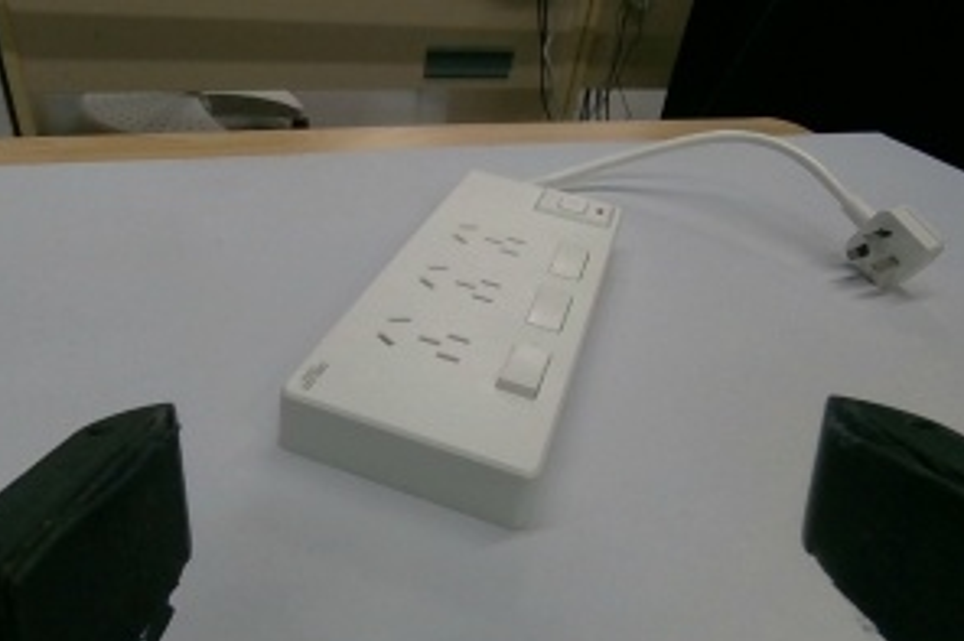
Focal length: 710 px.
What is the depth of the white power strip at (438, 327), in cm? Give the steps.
Physical span ≈ 8.4 cm
Edges: (357, 302), (575, 370)
Span in pixels = √((575 - 357)² + (370 - 302)²) = 228 px
Distance from the camera = focal length · physical span / span in pixels = 710 · 8.4 / 228 = 26.2 cm
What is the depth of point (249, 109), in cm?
192.6
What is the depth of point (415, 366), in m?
0.24
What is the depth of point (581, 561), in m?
0.22
